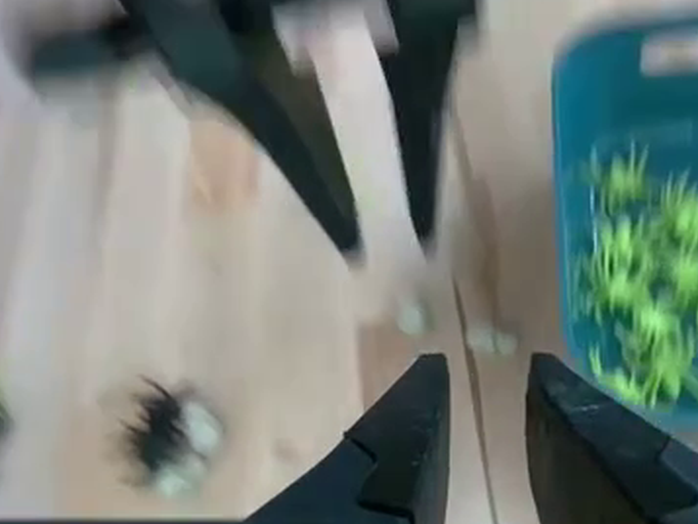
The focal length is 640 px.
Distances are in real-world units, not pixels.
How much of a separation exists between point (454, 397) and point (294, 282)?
0.304 ft

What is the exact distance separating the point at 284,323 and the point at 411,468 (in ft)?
0.719

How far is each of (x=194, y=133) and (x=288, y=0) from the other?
0.189 meters

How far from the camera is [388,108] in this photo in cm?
32.7

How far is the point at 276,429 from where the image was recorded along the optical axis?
26.0 centimetres

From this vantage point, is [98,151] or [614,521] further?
[98,151]

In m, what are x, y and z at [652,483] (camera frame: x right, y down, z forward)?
(0.031, 0.023, 0.060)

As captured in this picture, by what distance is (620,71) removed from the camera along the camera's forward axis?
0.838ft

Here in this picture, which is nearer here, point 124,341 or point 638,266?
point 638,266

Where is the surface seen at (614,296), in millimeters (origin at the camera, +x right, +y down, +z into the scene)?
(101, 13, 230)

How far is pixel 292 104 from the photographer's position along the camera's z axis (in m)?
0.204

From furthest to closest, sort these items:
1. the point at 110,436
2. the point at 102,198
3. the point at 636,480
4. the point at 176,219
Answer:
the point at 102,198, the point at 176,219, the point at 110,436, the point at 636,480

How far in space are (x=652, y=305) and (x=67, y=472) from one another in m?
0.248

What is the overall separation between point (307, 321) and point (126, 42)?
0.130m

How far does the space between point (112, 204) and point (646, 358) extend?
27.5 cm

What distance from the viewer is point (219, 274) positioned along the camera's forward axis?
308 millimetres

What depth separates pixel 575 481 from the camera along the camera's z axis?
2.96 inches

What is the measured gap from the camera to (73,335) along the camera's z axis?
318 mm

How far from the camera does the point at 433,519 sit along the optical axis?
7.5 cm

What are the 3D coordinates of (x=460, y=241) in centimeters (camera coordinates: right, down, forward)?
(4.9, -0.9, 27.5)

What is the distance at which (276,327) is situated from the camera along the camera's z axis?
283 millimetres

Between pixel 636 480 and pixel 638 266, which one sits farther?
pixel 638 266

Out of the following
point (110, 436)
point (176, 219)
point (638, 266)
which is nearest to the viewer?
point (638, 266)
